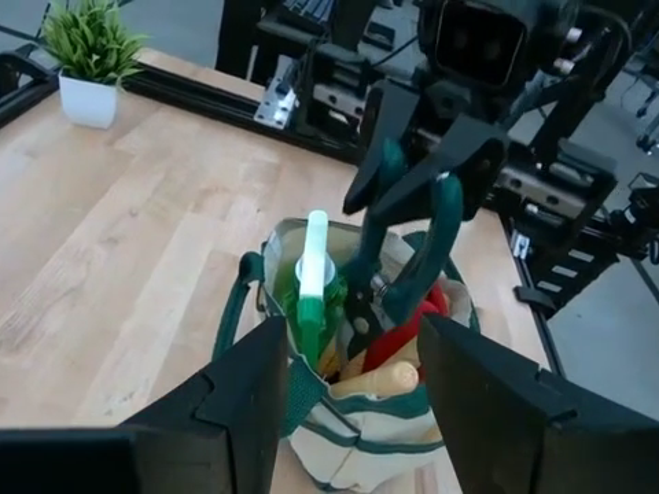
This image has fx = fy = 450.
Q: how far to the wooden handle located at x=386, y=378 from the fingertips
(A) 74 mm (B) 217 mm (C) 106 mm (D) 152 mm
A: D
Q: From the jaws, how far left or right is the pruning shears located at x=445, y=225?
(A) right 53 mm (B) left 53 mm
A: A
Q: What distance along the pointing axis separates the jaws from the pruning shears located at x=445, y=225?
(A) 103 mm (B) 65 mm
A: A
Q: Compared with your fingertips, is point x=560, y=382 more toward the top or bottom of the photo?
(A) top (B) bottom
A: B
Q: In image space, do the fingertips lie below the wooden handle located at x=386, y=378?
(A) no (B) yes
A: A
